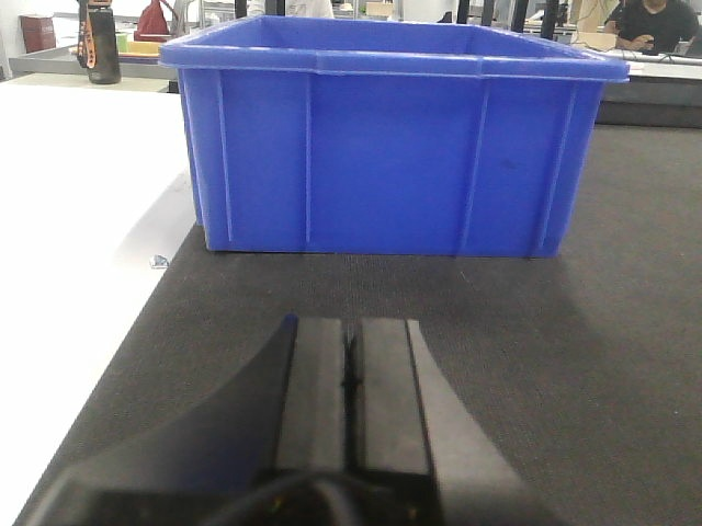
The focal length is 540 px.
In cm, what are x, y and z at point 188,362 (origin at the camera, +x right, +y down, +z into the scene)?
(-9.2, 7.7, 33.8)

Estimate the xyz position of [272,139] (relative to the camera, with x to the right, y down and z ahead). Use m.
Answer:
(-0.051, -0.078, 0.430)

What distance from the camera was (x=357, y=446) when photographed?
75 mm

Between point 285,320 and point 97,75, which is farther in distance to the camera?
point 97,75

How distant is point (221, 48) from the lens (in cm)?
39.3

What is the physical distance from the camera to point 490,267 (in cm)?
46.6

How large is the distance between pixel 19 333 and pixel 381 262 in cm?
28.0

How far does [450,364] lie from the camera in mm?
343

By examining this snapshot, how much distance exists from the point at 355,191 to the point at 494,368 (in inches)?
7.25

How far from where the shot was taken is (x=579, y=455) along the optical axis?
0.914 ft

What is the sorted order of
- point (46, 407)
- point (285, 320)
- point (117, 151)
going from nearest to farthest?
point (285, 320)
point (46, 407)
point (117, 151)

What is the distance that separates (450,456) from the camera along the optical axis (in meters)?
0.073

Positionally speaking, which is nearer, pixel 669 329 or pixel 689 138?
pixel 669 329

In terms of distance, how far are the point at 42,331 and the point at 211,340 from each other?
0.440 ft

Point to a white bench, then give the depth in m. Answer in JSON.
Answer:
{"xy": [77, 242], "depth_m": 0.535}

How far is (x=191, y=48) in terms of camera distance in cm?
39.4

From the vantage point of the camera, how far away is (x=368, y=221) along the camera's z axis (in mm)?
464
